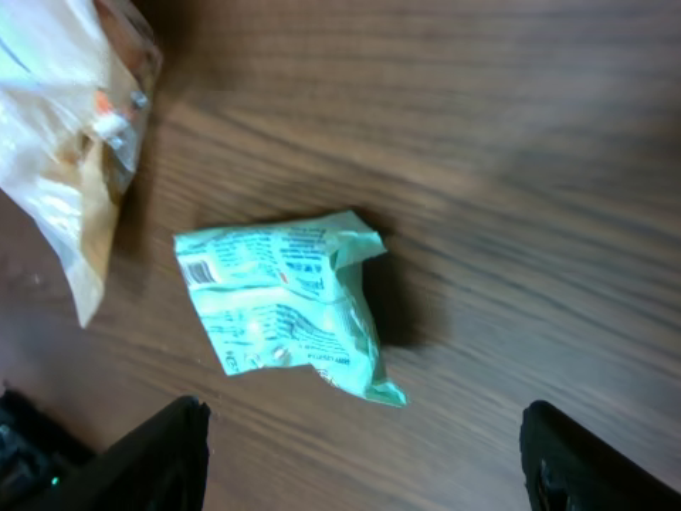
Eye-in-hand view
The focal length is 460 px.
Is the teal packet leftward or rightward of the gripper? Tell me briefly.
Easy: left.
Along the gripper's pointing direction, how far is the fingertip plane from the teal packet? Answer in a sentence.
I'd say 97 mm.
